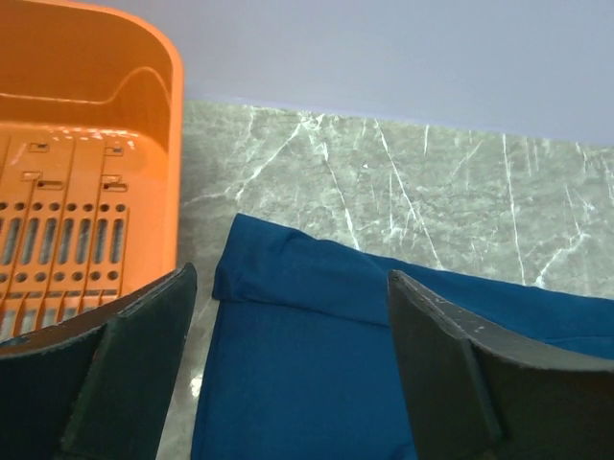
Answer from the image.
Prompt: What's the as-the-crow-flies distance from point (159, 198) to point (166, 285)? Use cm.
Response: Estimated: 32.8 cm.

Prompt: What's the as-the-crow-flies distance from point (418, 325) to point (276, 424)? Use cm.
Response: Estimated: 30.0 cm.

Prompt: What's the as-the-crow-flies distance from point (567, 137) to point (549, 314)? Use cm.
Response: Estimated: 38.1 cm.

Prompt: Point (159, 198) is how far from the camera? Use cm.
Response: The camera is 42.2 cm from point (159, 198).

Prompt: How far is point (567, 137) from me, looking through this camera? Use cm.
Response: Maybe 68.1 cm.

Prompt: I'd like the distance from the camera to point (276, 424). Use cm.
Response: 35.8 cm.

